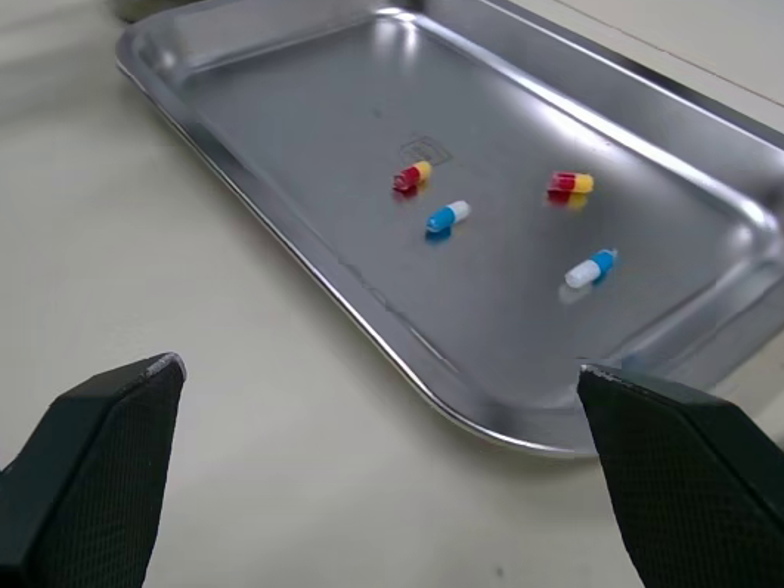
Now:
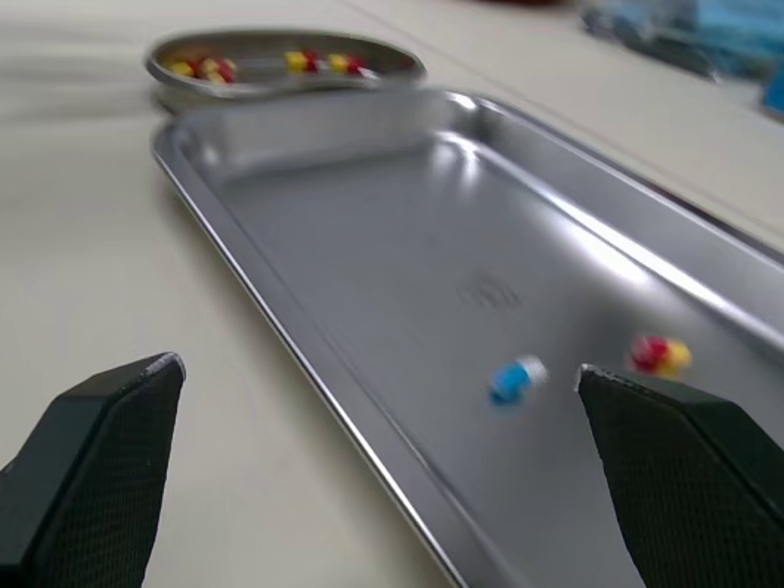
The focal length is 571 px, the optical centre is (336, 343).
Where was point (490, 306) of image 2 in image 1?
[427, 163]
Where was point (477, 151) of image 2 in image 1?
[415, 21]
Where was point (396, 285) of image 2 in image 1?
[344, 155]
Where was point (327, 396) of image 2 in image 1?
[284, 240]
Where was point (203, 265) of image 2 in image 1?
[177, 158]
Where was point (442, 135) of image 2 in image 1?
[381, 9]
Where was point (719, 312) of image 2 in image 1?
[629, 144]
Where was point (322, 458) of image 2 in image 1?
[291, 293]
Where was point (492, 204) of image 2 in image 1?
[431, 72]
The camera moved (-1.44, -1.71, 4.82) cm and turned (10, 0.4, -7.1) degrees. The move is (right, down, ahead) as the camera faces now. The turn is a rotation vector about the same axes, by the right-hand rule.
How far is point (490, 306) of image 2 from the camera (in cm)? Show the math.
Same point in image 1: (427, 163)
Lens distortion: small
Without the rotation = (427, 163) rotated by (-10, -0.4, 7.1) degrees = (434, 279)
Disparity in x = 434 - 490 = -56 px
Pixels from centre = 434 - 336 = 98 px
Depth = (focal length × move right - pixels from centre × move ahead) / disparity = (571 × (-1.44) - 98 × 4.82) / (-56) = (-822.24 - 472.36) / (-56) = -1294.6 / (-56) = 23.1 cm
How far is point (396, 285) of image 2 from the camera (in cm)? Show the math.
Same point in image 1: (344, 155)
Lens distortion: small
Without the rotation = (344, 155) rotated by (-10, -0.4, 7.1) degrees = (356, 262)
Disparity in x = 356 - 396 = -40 px
Pixels from centre = 356 - 336 = 20 px
Depth = (focal length × move right - pixels from centre × move ahead) / disparity = (571 × (-1.44) - 20 × 4.82) / (-40) = (-822.24 - 96.4) / (-40) = -918.64 / (-40) = 23.0 cm
